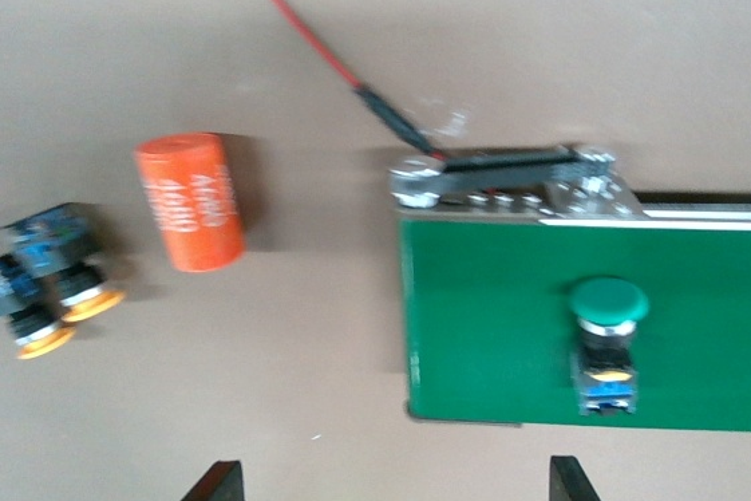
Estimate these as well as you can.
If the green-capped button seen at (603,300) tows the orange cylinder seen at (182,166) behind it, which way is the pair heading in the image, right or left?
right
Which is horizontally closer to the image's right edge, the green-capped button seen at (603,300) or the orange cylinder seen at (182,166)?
the green-capped button
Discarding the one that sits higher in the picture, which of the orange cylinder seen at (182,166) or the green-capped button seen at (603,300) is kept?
the green-capped button
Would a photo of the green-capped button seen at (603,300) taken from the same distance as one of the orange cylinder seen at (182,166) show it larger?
no
